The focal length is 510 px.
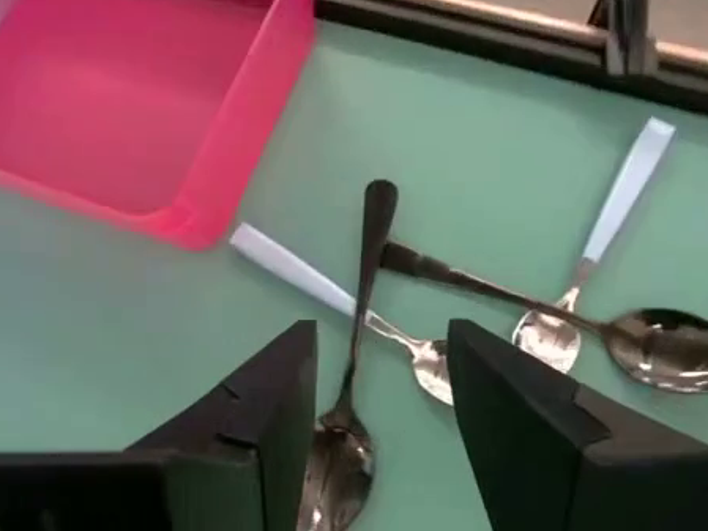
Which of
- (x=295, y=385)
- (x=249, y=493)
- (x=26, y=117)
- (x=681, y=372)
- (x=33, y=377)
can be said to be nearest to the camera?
(x=249, y=493)

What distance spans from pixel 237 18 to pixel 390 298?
0.725 feet

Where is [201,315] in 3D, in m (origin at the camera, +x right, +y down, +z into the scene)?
(-0.085, 0.028, 0.282)

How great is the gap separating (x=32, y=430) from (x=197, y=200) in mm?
153

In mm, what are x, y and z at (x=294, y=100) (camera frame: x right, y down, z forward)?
(-38, -104, 320)

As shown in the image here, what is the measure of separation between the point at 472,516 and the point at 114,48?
0.36 meters

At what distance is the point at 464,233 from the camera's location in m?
0.28

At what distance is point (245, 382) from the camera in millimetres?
74

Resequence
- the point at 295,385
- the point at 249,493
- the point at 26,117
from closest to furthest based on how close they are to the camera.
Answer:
the point at 249,493 < the point at 295,385 < the point at 26,117

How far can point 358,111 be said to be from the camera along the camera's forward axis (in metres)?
0.31

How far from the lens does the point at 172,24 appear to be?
1.141 feet

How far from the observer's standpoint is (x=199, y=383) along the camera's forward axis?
270 millimetres

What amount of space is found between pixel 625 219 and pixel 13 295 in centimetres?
34.8

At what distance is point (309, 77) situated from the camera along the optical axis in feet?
1.06

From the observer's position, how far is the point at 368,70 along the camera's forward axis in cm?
32.2

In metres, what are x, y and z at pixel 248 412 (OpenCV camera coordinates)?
(-0.014, 0.019, 0.066)

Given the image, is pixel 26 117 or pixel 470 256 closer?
pixel 470 256

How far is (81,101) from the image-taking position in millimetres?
334

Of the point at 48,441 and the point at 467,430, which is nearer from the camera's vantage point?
the point at 467,430

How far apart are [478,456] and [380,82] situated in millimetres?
272

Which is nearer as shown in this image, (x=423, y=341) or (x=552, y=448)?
(x=552, y=448)

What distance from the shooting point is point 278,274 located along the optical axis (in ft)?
0.93

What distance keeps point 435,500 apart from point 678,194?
0.21m
